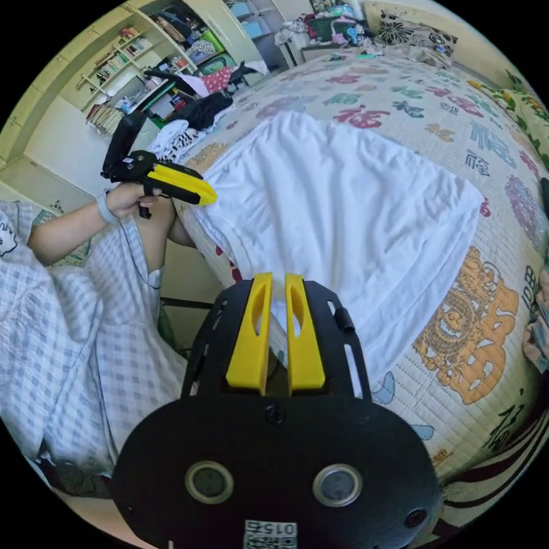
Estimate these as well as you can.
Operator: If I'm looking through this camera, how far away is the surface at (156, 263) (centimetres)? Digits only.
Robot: 38.7
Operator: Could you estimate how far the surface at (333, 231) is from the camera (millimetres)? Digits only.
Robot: 223
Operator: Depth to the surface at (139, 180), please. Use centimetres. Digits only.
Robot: 20.5
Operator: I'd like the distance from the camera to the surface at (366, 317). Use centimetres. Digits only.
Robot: 17.6
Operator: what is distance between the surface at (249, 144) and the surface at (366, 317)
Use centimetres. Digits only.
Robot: 46.0
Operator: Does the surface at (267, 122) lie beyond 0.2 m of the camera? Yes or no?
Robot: Yes.
